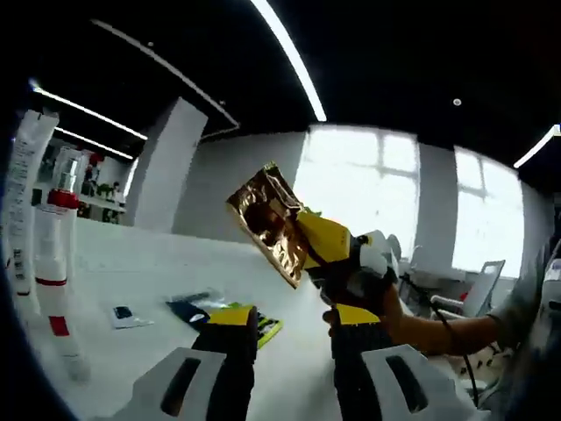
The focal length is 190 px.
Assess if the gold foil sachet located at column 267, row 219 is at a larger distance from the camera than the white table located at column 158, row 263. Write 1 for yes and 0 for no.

0

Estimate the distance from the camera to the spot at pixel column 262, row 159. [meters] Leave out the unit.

2.84

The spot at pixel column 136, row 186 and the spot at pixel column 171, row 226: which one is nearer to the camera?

spot at pixel column 136, row 186

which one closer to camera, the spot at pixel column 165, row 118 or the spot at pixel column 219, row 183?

spot at pixel column 165, row 118

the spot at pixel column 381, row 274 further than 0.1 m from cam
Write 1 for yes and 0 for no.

1

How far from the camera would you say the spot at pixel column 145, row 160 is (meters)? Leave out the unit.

1.96

